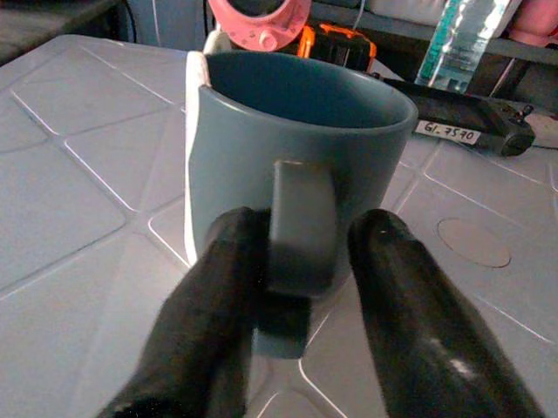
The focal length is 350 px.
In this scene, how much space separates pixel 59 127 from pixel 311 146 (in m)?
0.229

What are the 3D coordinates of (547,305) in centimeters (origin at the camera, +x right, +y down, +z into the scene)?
(14.5, 5.5, 18.9)

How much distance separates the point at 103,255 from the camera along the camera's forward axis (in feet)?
0.523

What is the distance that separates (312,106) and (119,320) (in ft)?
0.427

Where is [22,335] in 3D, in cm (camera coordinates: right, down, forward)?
(-9.1, 4.7, 12.4)

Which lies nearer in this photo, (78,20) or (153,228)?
(153,228)

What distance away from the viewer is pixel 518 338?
0.550 ft

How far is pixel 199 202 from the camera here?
13.3 centimetres

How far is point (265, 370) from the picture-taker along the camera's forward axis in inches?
5.06

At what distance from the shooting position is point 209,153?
0.112m

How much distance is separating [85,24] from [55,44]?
0.143m

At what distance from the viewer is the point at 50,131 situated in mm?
243

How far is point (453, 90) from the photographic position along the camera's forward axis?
45.0 cm

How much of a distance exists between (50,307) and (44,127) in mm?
164

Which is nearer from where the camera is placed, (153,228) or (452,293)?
(452,293)

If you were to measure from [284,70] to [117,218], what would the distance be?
112 mm

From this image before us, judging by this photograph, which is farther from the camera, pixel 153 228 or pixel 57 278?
pixel 153 228

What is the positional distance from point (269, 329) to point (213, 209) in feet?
0.169

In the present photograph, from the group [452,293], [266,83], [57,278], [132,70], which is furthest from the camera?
[132,70]

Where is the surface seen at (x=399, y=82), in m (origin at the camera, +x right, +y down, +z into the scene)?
(0.126, -0.128, 0.369)

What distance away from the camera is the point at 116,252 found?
0.533ft

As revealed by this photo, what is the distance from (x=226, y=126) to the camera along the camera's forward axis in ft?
0.329

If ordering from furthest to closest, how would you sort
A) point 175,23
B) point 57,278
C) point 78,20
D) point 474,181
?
1. point 175,23
2. point 78,20
3. point 474,181
4. point 57,278
